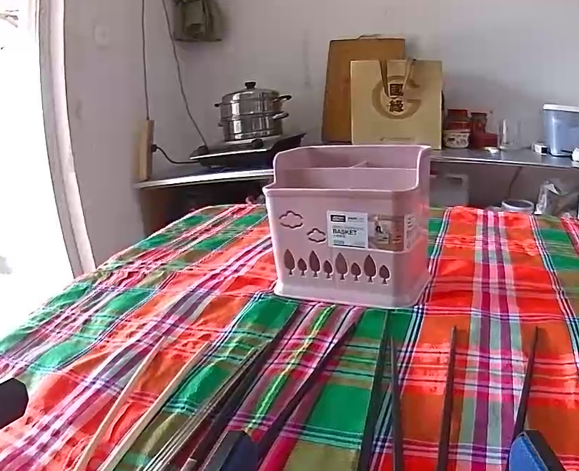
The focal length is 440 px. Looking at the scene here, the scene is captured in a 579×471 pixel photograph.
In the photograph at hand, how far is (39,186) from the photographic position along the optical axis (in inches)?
56.27

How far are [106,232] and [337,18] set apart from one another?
122.8 centimetres

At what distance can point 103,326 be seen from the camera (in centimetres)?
42.9

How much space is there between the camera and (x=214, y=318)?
41.2 centimetres

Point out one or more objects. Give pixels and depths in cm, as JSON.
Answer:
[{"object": "pink basket", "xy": [348, 232], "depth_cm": 39.2}]

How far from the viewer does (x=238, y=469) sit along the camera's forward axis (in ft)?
0.302

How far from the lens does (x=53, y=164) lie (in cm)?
139.2

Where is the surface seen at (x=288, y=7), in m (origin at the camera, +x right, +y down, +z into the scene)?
(-0.052, -1.001, 1.749)

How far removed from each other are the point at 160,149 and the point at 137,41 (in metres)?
0.464

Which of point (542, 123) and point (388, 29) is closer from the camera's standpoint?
point (542, 123)

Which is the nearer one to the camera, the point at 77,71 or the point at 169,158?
the point at 77,71

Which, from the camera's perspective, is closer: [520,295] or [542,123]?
[520,295]

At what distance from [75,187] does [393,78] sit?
1.138m

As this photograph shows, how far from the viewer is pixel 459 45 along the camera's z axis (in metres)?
1.535

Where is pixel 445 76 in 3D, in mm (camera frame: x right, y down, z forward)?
(577, -651, 1593)

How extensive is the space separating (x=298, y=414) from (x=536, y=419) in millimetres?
153

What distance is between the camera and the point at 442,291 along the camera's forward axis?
1.329ft

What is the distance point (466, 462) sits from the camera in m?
0.201
